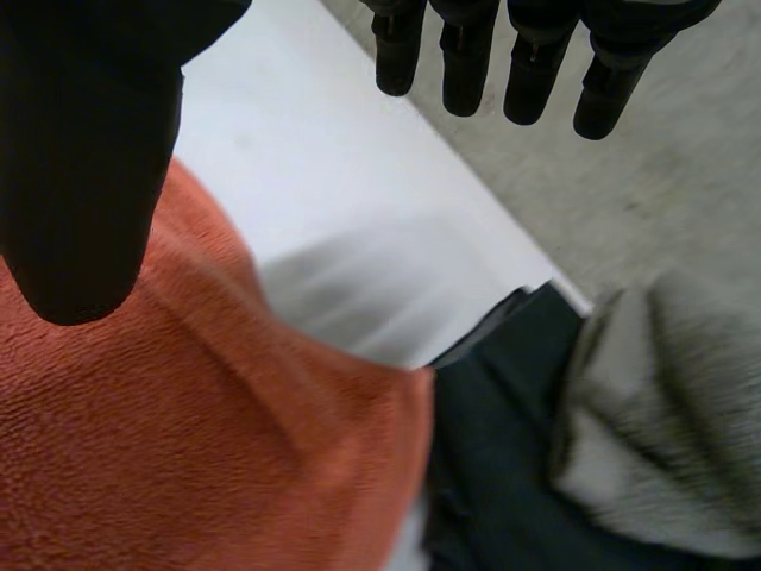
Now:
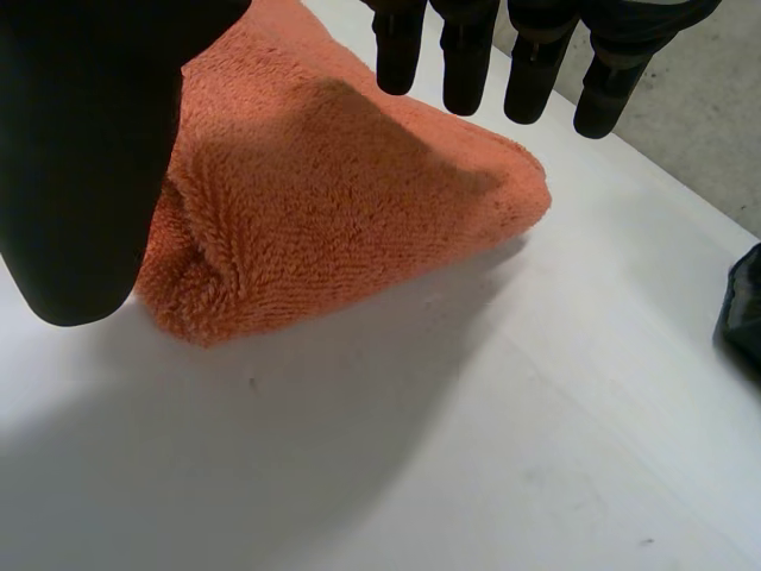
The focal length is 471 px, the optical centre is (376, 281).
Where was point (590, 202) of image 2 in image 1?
[328, 216]
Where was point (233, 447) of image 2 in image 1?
out of view
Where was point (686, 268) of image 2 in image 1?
[423, 305]
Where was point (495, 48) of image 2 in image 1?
[349, 36]
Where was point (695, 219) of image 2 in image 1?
[491, 252]
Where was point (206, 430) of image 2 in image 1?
out of view
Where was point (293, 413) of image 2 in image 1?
out of view
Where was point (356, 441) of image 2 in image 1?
out of view
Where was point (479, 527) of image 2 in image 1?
out of view
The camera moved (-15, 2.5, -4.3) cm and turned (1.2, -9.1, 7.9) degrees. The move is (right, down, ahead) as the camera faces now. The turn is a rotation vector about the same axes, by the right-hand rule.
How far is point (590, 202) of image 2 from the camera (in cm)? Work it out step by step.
Match in image 1: (328, 216)
Lens distortion: small
Corrected for the turn = (328, 216) rotated by (-1.2, 9.1, -7.9) degrees = (395, 228)
Disparity in x = 395 - 590 = -195 px
Pixels from centre = 395 - 376 = 19 px
Depth = (focal length * move right - pixels from centre * move ahead) / disparity = (471 * (-15) - 19 * (-4.3)) / (-195) = (-7065 - (-81.7)) / (-195) = -6983.3 / (-195) = 35.8 cm
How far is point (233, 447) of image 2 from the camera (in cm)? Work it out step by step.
Match in image 1: out of view, so can't triangulate
Depth ≈ 11.5 cm
